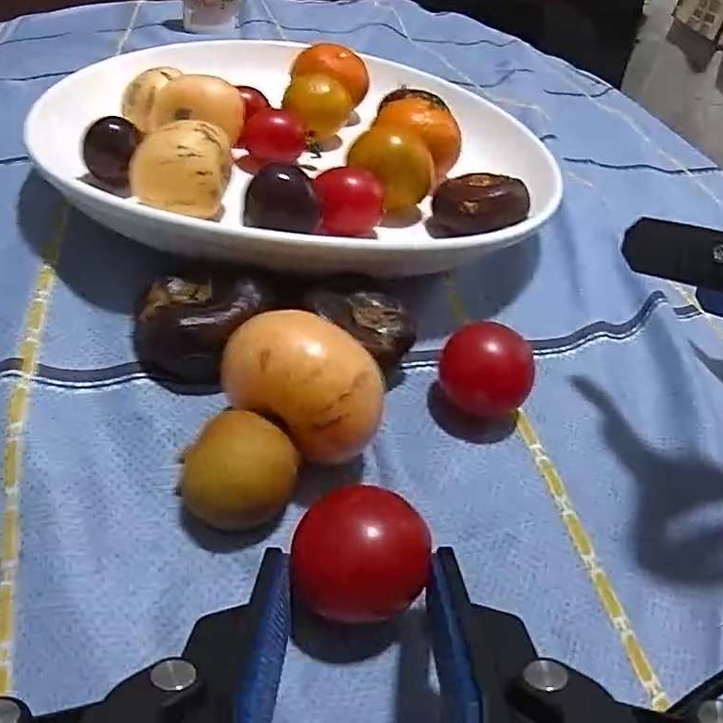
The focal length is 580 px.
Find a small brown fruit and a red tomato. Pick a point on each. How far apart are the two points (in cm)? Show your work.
Small brown fruit: pixel (240, 468), depth ≈ 13.0 cm
Red tomato: pixel (361, 553), depth ≈ 11.6 cm
Offset across the image ≈ 3.2 cm
Depth offset = 13.0 - 11.6 = 1.4 cm
Total distance = √(offset across the image² + depth offset²) = √(3.2² + 1.4²) = 3.5 cm
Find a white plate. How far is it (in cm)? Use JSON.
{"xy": [498, 115], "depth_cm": 29.9}
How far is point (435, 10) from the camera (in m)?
1.172
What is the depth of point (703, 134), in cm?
131.1
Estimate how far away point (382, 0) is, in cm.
61.8
